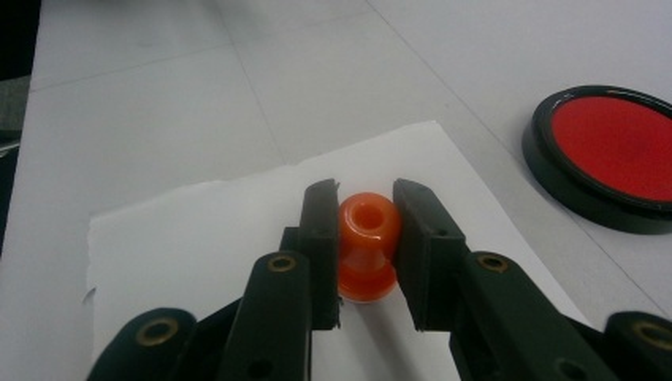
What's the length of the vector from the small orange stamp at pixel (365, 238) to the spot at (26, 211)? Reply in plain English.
The distance of the small orange stamp at pixel (365, 238) from the spot at (26, 211) is about 0.137 metres.
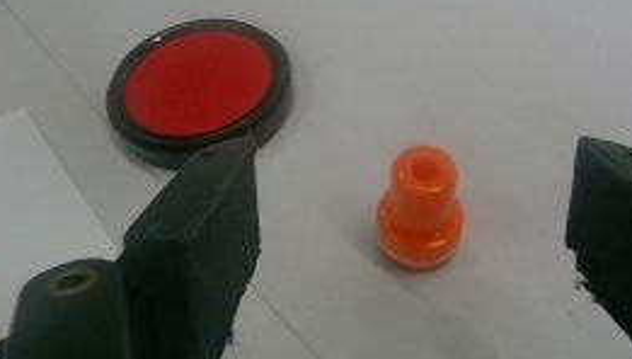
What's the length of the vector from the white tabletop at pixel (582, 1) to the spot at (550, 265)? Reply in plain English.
The distance of the white tabletop at pixel (582, 1) from the spot at (550, 265) is about 0.134 metres.
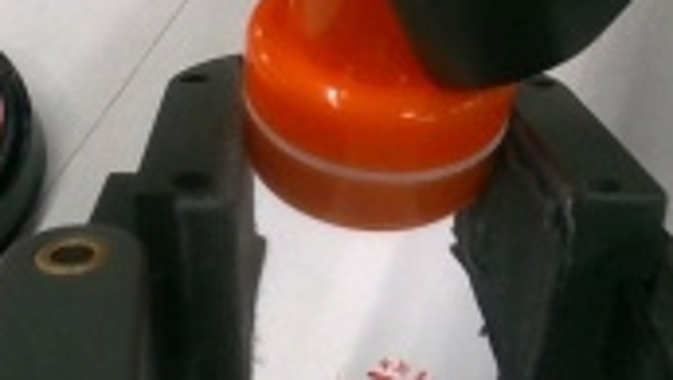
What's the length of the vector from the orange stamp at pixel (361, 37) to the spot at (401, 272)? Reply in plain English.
The distance of the orange stamp at pixel (361, 37) from the spot at (401, 272) is about 0.089 metres.
